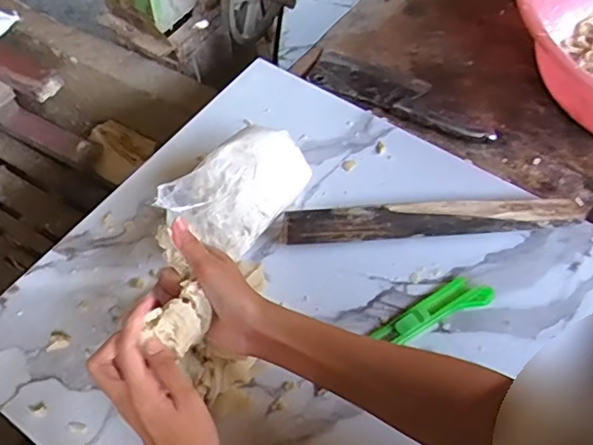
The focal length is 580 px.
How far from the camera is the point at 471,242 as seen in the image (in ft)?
1.972

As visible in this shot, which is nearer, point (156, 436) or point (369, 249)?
point (156, 436)

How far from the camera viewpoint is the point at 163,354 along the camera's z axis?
0.429 m

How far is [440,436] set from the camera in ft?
1.364

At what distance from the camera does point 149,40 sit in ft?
3.355

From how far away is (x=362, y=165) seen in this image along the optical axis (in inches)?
25.98

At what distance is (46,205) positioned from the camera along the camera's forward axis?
1088mm

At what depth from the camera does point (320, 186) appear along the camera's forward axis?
639 millimetres

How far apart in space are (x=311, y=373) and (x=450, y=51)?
1.676 feet

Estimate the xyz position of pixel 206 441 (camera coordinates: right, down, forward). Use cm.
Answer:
(-6.3, 15.5, 40.5)

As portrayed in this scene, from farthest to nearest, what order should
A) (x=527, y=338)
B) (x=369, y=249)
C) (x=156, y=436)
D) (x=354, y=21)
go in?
(x=354, y=21)
(x=369, y=249)
(x=527, y=338)
(x=156, y=436)

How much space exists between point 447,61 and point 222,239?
0.399 metres

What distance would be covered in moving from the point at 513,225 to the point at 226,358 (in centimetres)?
31.3

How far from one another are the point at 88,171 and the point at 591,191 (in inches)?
33.83

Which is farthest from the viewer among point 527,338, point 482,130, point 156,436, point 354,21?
point 354,21

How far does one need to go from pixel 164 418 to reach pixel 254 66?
0.486 meters

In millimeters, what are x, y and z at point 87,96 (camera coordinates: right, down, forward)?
(-411, -246, 1134)

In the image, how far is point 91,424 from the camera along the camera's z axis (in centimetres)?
50.4

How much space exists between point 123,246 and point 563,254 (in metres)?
0.454

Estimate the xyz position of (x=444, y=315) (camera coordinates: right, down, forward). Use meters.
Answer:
(0.143, 0.090, 0.557)

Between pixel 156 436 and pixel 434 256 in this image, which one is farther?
pixel 434 256

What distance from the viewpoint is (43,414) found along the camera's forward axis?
1.658ft

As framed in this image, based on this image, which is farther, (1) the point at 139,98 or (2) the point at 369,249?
(1) the point at 139,98
